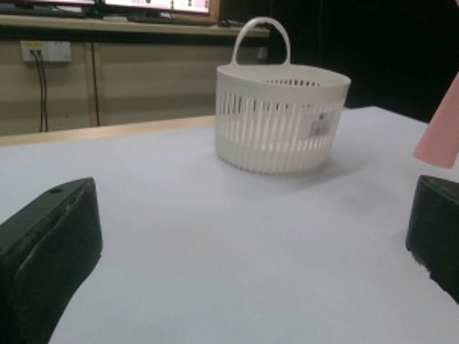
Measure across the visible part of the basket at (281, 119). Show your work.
True span ≈ 13.8 cm
Edges: (218, 81), (338, 119)
Apparent span = √((338 - 218)² + (119 - 81)²) = 126 px
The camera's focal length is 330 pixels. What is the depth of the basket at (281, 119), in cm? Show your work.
Distance from the camera = focal length × true span / apparent span = 330 × 13.8 / 126 = 36.1 cm
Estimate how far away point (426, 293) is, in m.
0.23
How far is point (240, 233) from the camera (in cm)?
26.7
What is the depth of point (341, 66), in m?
1.34
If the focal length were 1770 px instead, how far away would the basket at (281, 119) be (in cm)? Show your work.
Distance from the camera = focal length × true span / apparent span = 1770 × 13.8 / 126 = 193.9 cm
